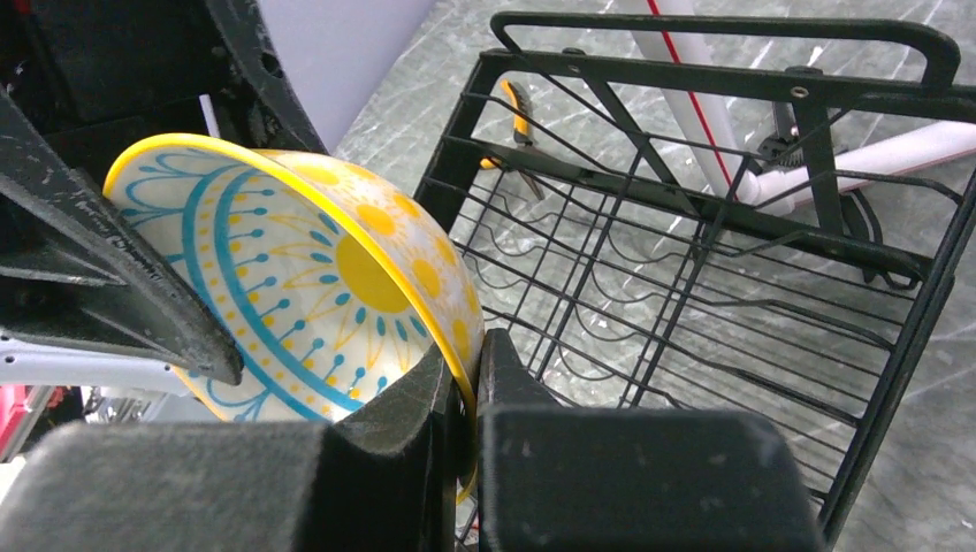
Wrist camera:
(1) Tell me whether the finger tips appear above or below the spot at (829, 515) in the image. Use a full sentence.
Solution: In the image, the finger tips are above the spot at (829, 515).
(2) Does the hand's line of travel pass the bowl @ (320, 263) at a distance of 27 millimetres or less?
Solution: No
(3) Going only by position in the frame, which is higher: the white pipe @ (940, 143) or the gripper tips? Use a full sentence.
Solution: In the frame, the white pipe @ (940, 143) appears higher than the gripper tips.
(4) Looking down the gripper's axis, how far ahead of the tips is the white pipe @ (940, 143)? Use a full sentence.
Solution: Along the gripper's pointing direction, the white pipe @ (940, 143) lies ahead of the fingertips by 18.9 centimetres.
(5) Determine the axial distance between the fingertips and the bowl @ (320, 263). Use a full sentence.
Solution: Ignoring sideways offset, the bowl @ (320, 263) is ahead of the fingertips along the gripper's pointing direction by 2.8 centimetres.
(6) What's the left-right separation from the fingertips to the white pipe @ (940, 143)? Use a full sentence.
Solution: The lateral offset of the white pipe @ (940, 143) from the gripper fingertips is 29.1 centimetres to the right.
